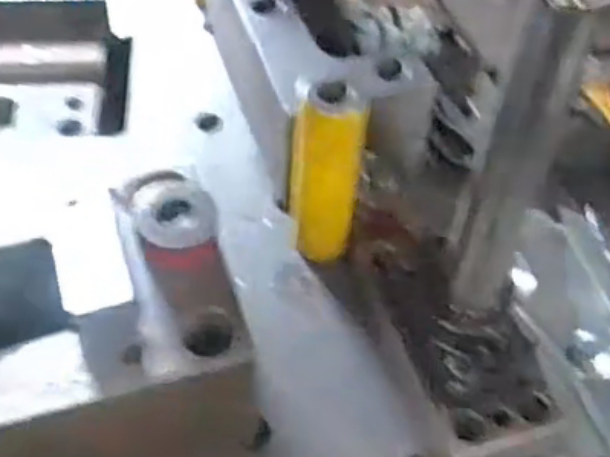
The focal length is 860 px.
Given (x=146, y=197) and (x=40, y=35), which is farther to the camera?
(x=40, y=35)

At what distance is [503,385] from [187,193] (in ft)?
0.663

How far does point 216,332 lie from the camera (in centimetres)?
44.4

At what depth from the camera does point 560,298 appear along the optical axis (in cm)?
66.2

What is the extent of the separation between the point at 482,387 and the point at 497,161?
5.59 inches

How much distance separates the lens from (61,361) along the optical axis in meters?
0.425

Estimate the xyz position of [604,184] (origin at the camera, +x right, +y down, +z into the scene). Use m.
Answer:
(0.279, -0.041, 0.809)

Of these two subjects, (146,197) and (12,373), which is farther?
(146,197)

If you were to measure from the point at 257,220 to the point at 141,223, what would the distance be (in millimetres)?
159

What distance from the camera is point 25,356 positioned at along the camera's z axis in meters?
0.423

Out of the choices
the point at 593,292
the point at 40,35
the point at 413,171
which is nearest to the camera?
the point at 413,171

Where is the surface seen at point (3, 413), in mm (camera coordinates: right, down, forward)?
(-142, 87, 405)

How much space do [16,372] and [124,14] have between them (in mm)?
557

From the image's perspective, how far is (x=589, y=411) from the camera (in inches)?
24.38

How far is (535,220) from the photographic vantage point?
686 millimetres

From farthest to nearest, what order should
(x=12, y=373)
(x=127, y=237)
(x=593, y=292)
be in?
(x=593, y=292) → (x=127, y=237) → (x=12, y=373)

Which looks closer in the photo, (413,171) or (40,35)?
(413,171)

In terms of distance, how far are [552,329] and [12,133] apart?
465mm

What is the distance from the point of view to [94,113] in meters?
0.739

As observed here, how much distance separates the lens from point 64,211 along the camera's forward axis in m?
0.467

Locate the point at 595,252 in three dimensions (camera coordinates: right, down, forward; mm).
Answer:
(226, 19, 680)

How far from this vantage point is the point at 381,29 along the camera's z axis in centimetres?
82.3

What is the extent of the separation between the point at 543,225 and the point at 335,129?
26.0 centimetres
